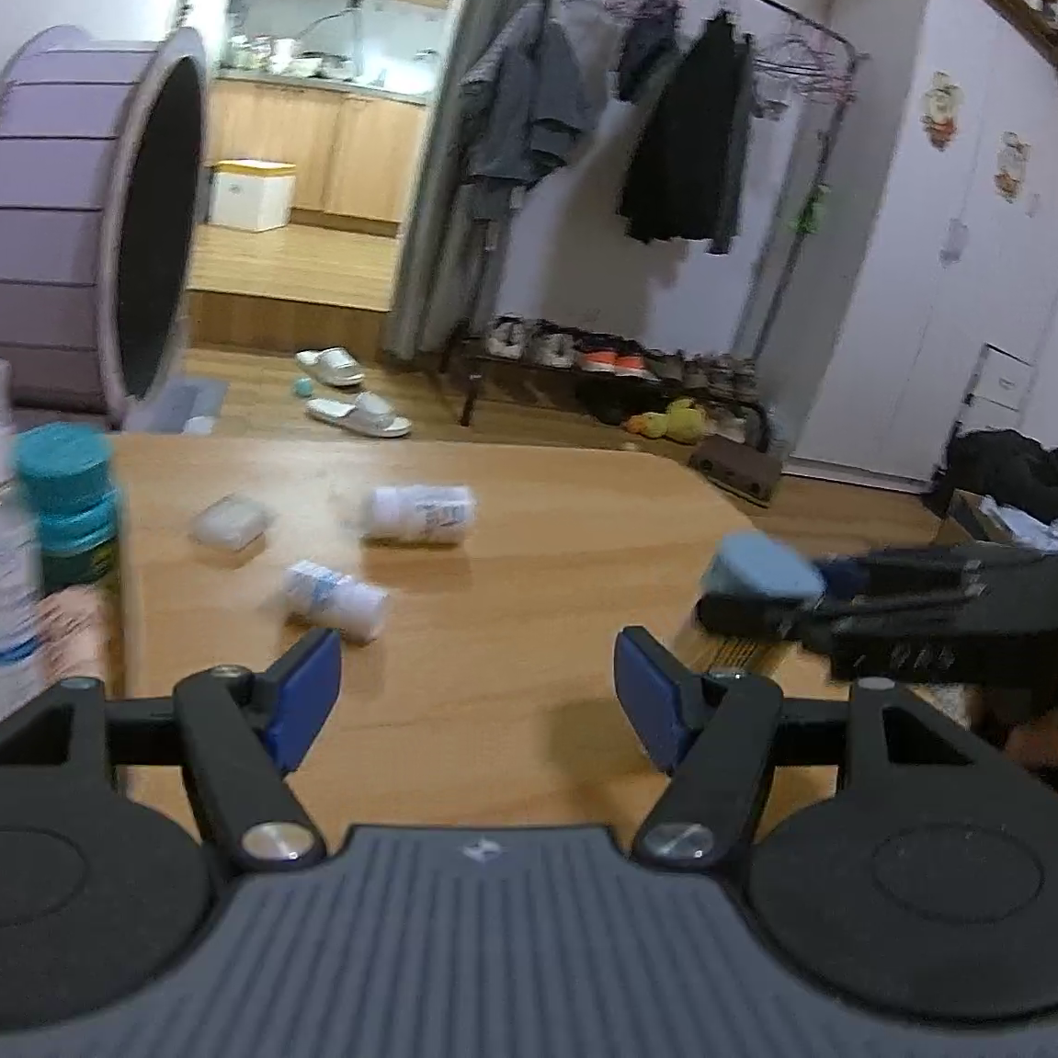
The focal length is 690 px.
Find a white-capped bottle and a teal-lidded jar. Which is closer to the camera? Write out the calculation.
White-capped bottle: at (397, 512), depth: about 38.3 cm
Teal-lidded jar: at (71, 491), depth: about 22.3 cm
Compare the depths: 22.3 < 38.3
Closer: teal-lidded jar
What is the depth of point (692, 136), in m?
1.604
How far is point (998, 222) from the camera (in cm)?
176.2
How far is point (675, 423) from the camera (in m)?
2.077
